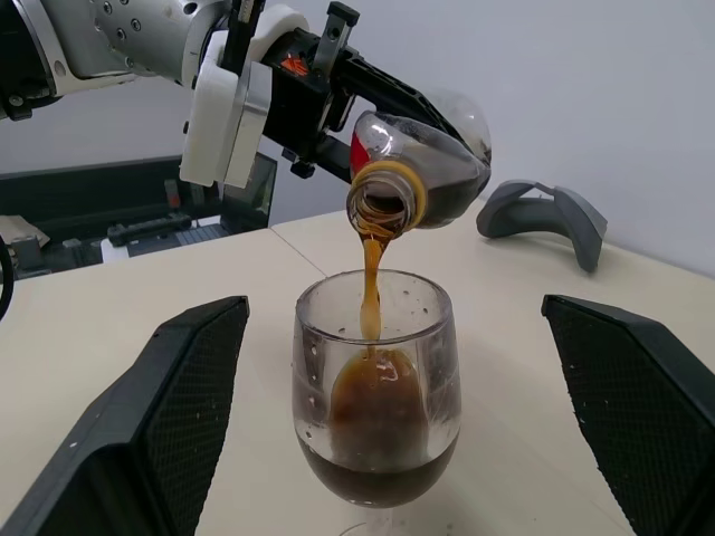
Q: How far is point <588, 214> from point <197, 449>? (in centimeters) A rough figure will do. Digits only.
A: 62
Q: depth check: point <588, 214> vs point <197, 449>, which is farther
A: point <588, 214>
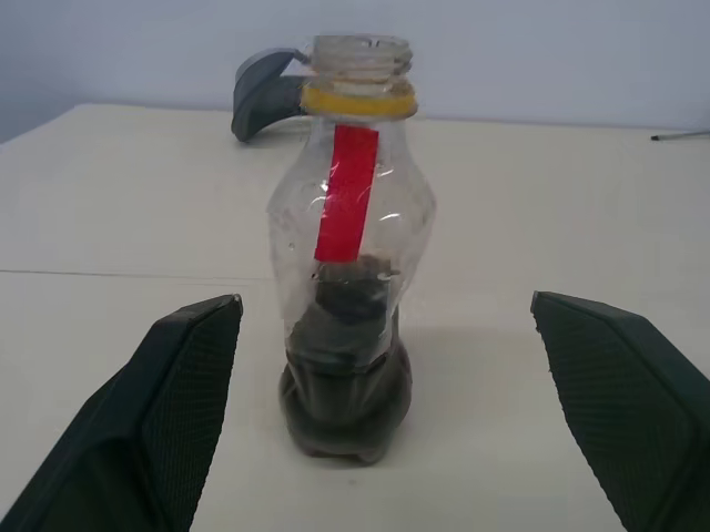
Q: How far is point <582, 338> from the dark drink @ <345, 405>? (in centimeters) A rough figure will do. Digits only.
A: 10
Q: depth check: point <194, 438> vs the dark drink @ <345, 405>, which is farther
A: dark drink @ <345, 405>
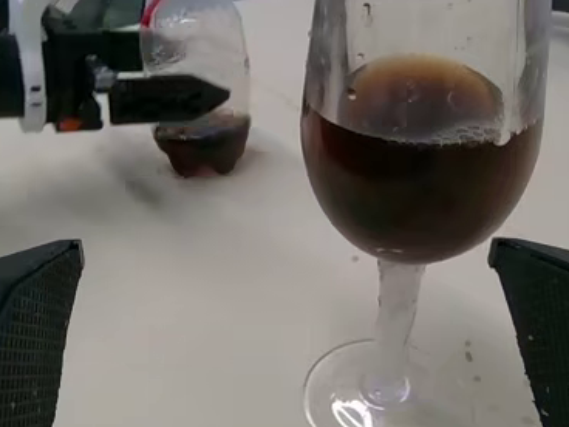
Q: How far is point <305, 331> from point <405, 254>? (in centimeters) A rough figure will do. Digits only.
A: 11
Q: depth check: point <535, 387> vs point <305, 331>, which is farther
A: point <305, 331>
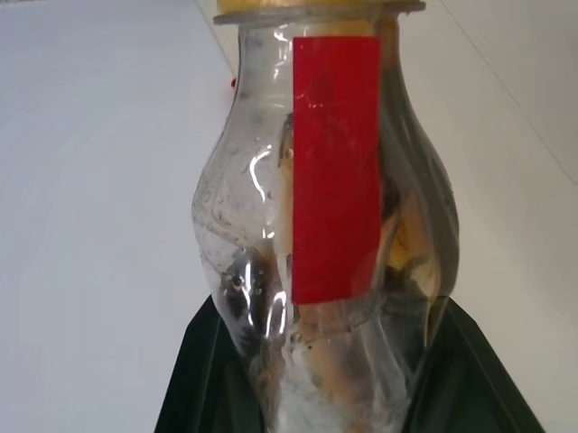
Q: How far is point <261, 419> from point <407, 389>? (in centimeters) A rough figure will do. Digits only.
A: 3
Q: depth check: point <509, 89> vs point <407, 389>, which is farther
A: point <509, 89>
